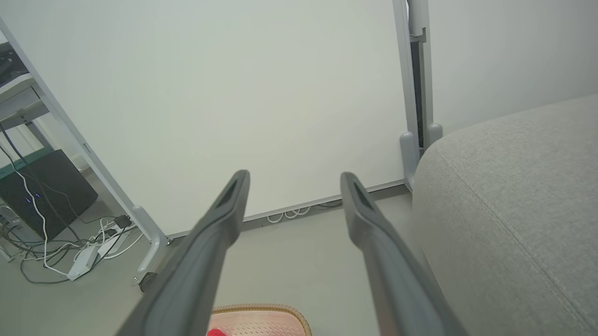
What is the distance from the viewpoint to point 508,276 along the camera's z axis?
8.41 inches

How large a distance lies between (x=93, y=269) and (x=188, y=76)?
1018 millimetres

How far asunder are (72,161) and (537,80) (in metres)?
2.514

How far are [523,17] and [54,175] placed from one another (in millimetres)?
2331

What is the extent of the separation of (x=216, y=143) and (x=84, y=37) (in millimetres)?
422

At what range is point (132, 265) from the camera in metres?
0.928

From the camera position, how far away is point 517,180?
257mm

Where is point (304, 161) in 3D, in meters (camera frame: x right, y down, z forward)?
(0.024, -0.015, 0.721)

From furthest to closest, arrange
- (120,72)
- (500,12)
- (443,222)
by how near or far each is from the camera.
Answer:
(120,72) > (500,12) > (443,222)

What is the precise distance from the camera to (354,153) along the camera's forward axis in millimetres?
704

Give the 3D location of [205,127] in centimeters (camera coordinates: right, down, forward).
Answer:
(-26.8, -11.3, 67.1)

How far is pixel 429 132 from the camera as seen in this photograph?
673 mm

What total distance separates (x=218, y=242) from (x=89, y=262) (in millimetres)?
1372

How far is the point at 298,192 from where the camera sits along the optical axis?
778 mm

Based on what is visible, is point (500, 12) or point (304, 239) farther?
point (304, 239)

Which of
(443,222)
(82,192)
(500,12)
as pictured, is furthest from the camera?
(82,192)

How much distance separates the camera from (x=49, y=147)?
4.644 ft

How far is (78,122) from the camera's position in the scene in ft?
2.202

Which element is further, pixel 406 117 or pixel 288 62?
pixel 406 117

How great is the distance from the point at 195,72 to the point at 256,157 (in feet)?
0.933

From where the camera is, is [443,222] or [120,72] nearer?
[443,222]

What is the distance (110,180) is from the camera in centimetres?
76.5

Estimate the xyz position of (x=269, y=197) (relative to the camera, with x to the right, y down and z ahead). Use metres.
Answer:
(-0.095, 0.110, 0.792)
